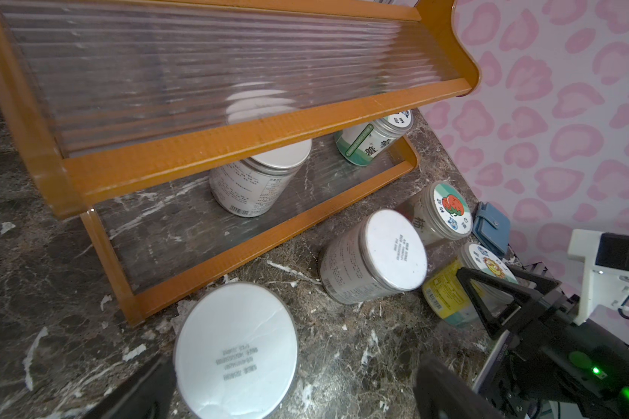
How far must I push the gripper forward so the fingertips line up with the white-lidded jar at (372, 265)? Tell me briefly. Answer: 14.3 cm more.
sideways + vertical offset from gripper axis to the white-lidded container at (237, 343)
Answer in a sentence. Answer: Move 3.7 cm left and 5.6 cm down.
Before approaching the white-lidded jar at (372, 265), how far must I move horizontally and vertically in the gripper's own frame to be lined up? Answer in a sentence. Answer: Move 7.9 cm right and 5.8 cm down.
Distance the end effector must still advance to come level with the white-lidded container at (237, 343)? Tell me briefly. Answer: Around 5.6 cm to go.
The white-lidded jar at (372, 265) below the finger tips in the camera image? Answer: No.
